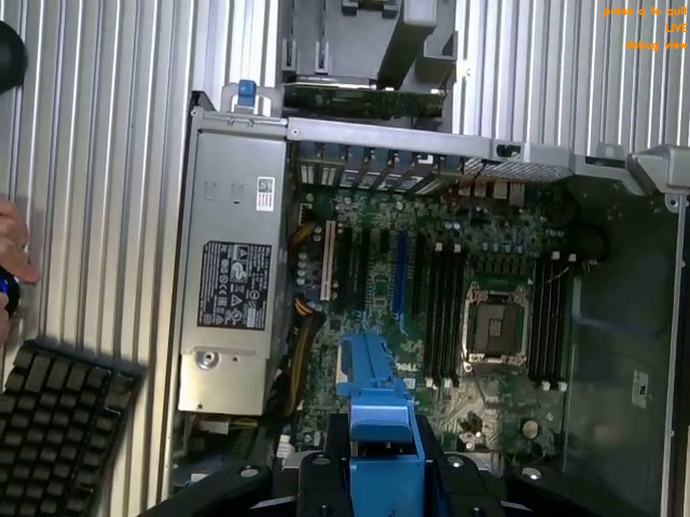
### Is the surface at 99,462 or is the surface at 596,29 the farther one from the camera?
surface at 596,29

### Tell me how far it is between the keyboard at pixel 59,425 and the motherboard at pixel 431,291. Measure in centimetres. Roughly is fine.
41

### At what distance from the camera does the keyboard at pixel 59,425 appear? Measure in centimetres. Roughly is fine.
43

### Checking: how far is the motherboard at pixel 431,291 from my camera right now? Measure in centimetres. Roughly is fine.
48

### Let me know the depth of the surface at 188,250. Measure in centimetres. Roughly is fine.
31

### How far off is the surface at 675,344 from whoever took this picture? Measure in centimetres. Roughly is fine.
35

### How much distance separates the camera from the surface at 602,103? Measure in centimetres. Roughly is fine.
52

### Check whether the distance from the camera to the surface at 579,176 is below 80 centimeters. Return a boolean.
true

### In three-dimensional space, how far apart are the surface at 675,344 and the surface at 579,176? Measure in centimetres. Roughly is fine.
16

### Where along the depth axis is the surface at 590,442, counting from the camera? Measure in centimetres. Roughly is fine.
45

